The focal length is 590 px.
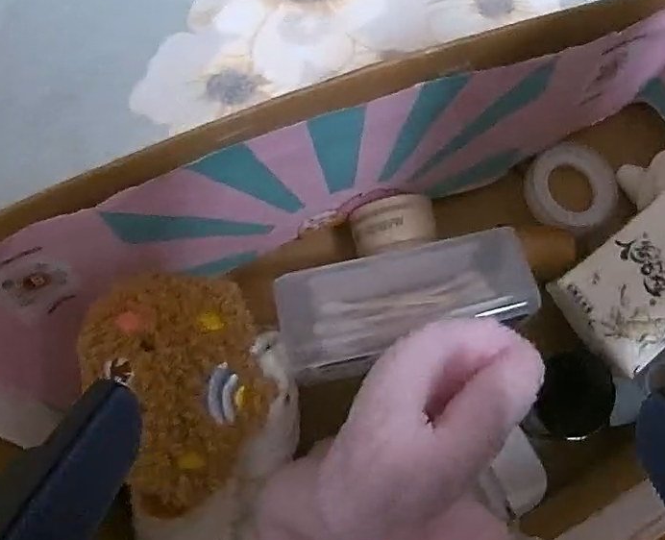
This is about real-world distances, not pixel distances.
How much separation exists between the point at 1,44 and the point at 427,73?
0.861ft

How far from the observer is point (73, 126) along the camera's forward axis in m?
0.27

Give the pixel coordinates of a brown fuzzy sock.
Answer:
[180,381]

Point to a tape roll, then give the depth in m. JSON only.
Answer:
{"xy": [569, 189], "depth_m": 0.257}

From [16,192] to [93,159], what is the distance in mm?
44

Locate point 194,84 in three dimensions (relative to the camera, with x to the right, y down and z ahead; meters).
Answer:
(-0.070, -0.091, 0.278)

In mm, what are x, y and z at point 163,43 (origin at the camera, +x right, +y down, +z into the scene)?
(-91, -118, 287)

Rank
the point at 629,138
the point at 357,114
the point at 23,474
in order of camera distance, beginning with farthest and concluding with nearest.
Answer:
the point at 629,138, the point at 357,114, the point at 23,474

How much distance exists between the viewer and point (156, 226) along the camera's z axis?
0.20 m

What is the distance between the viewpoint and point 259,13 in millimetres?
292

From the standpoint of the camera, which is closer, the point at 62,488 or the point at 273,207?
the point at 62,488

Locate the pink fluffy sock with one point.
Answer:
(410,468)

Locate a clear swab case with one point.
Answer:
(401, 305)

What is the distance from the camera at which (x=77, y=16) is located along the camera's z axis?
11.65 inches

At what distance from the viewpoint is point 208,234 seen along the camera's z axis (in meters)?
0.22

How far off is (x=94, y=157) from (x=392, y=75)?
160 millimetres

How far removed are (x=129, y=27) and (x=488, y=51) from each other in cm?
20.6

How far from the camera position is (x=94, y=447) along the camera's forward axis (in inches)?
3.51

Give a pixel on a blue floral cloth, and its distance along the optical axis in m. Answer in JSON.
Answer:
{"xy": [103, 16], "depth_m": 0.295}

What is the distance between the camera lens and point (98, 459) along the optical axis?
9.1 centimetres

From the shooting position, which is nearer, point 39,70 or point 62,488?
point 62,488

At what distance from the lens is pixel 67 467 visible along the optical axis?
8.1cm
